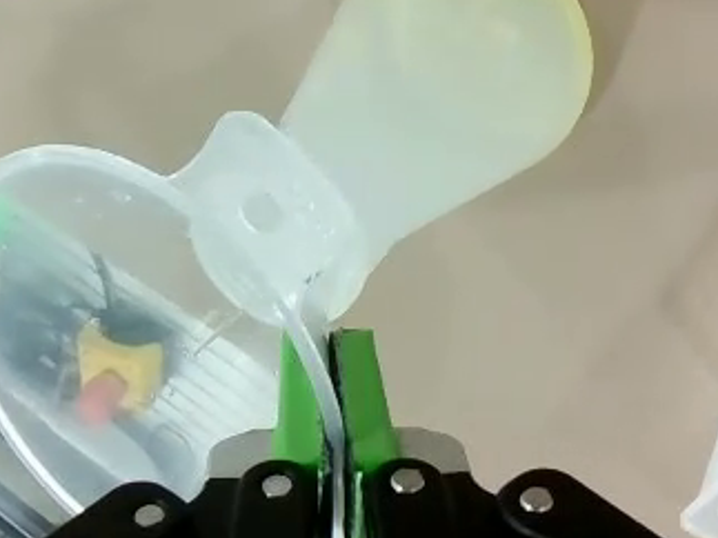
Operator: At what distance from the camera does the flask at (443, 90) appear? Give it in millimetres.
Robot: I'd estimate 327 millimetres.
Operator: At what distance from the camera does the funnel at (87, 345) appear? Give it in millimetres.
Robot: I'd estimate 171 millimetres.
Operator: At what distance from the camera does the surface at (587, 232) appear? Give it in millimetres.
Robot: I'd estimate 344 millimetres.
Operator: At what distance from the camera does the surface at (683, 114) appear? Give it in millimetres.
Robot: I'd estimate 298 millimetres.
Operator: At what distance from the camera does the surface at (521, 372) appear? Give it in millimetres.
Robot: I'd estimate 402 millimetres.
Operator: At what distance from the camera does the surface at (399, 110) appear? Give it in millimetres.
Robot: I'd estimate 341 millimetres.
